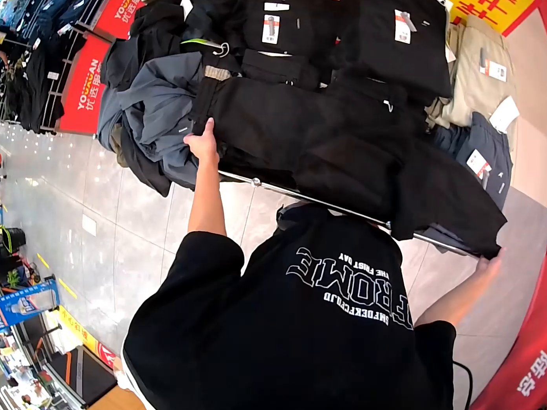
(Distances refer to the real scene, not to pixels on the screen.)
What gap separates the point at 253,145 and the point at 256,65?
22.8 centimetres

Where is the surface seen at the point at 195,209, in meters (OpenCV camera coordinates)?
(-0.151, 0.009, 0.452)

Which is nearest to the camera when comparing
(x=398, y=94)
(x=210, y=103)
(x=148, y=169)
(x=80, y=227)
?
(x=398, y=94)

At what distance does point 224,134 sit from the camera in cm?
62.0

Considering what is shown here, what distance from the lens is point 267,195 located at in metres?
1.430

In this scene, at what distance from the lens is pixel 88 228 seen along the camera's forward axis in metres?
1.806

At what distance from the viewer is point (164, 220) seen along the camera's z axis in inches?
64.55

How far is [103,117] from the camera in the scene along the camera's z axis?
681 millimetres

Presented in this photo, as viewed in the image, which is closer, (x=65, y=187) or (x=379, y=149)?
(x=379, y=149)

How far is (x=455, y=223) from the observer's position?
49.8 cm

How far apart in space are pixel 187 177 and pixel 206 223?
261mm

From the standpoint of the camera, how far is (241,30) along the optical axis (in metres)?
0.608

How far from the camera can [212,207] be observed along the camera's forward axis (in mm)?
461

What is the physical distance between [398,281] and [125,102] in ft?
2.597

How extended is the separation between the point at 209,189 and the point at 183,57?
1.230 ft

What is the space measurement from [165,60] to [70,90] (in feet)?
3.727

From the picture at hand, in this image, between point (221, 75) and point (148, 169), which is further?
point (148, 169)

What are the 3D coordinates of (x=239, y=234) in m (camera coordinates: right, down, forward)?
(-0.220, 0.189, 1.537)

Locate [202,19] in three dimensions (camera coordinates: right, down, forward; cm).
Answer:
(-19.5, -52.7, 51.1)

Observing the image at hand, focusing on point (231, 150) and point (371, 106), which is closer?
point (371, 106)

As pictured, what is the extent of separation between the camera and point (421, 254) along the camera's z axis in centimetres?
123.5

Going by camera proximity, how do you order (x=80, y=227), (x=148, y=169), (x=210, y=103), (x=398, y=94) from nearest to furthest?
1. (x=398, y=94)
2. (x=210, y=103)
3. (x=148, y=169)
4. (x=80, y=227)

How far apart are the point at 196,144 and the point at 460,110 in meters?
0.688
